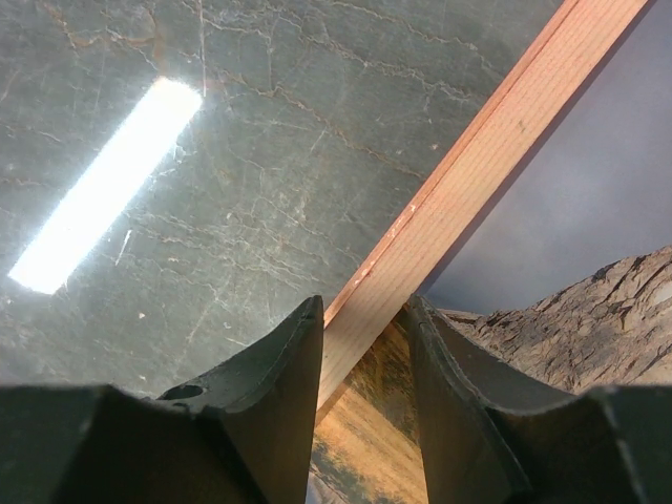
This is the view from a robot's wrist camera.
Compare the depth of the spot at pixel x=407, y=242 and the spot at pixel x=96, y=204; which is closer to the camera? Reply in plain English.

The spot at pixel x=407, y=242 is in front.

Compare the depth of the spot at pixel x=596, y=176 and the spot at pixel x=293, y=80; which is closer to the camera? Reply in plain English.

The spot at pixel x=596, y=176 is in front.

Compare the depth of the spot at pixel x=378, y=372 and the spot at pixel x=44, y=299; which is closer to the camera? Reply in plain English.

The spot at pixel x=378, y=372 is in front.

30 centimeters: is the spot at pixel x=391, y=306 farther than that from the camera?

no

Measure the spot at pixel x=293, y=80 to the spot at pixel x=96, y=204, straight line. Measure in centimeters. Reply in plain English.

The distance is about 9.6 centimeters.

